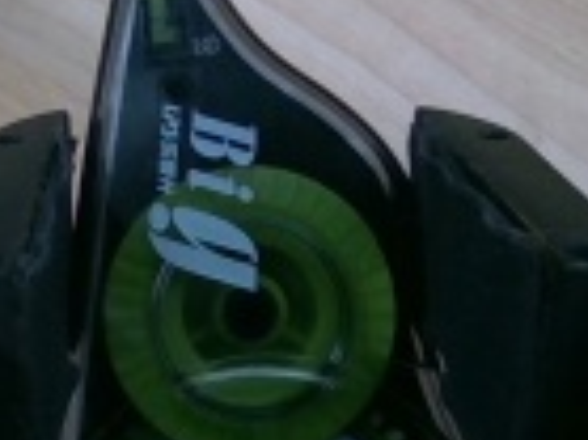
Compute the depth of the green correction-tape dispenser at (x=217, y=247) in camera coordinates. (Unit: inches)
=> 3.4in
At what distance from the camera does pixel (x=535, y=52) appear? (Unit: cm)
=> 20.3cm
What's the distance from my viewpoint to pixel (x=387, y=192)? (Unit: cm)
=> 9.1cm
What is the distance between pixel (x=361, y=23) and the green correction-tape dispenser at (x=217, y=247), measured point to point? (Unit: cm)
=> 12.5cm
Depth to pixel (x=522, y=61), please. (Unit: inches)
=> 8.0in
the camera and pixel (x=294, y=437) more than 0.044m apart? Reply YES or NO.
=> YES
